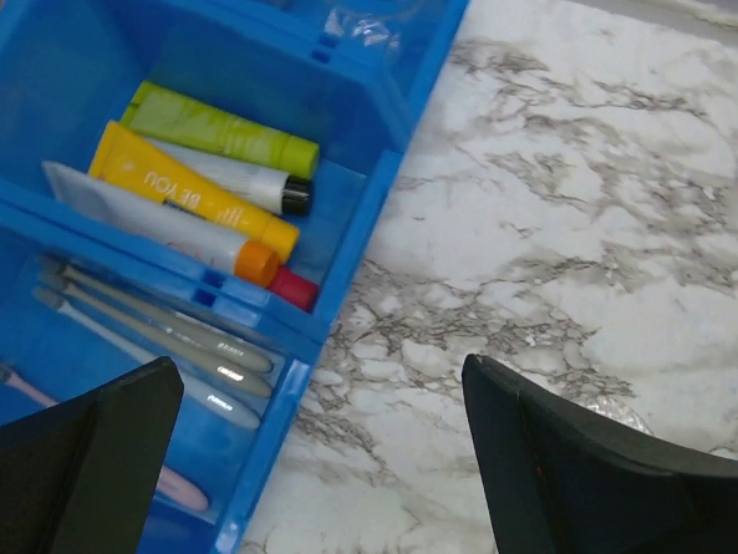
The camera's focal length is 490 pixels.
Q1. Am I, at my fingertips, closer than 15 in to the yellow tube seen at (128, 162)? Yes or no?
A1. Yes.

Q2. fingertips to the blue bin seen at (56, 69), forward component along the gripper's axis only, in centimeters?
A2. 22.4 cm.

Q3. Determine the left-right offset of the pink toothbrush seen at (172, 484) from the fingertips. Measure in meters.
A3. Left by 0.109 m.

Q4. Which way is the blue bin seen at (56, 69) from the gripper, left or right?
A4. Left.

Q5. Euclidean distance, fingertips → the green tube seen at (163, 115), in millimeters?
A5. 296 mm.

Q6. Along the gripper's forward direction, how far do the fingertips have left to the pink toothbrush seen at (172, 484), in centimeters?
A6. 3.7 cm.

